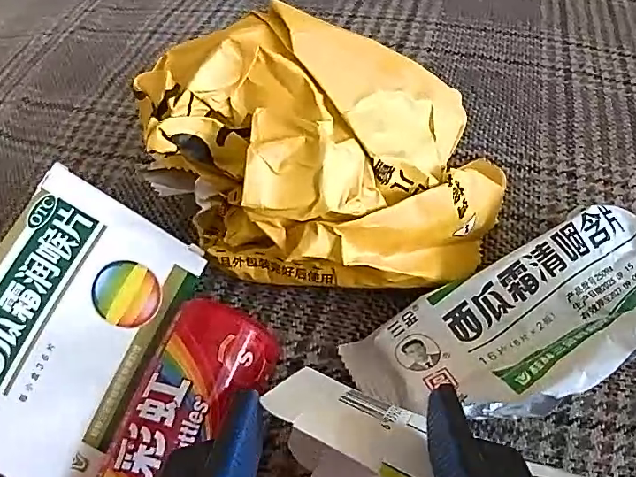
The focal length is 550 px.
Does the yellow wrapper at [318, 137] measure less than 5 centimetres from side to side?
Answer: Nope
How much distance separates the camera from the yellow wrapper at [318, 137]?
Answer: 140 millimetres
